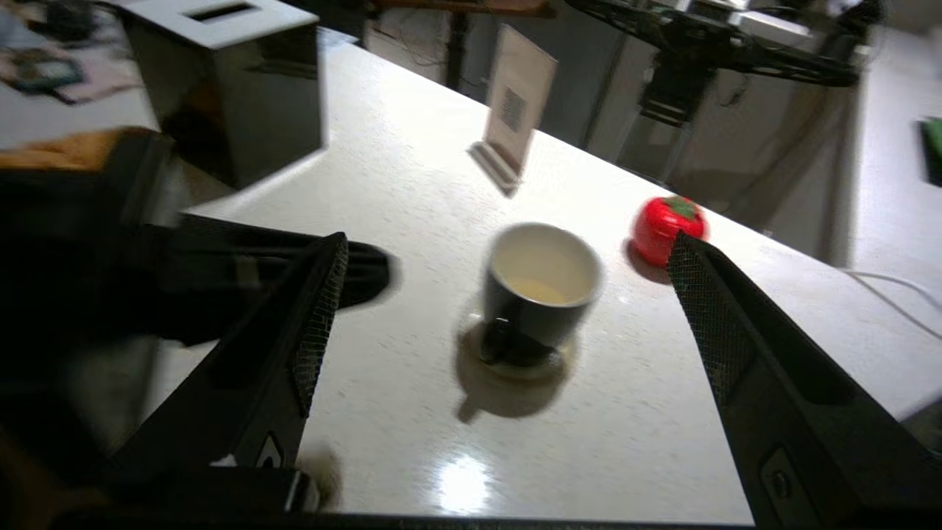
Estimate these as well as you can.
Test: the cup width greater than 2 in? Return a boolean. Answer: True
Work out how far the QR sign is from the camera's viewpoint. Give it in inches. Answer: 22.8 in
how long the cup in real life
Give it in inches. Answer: 4.5 in
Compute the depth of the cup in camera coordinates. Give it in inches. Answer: 15.3 in
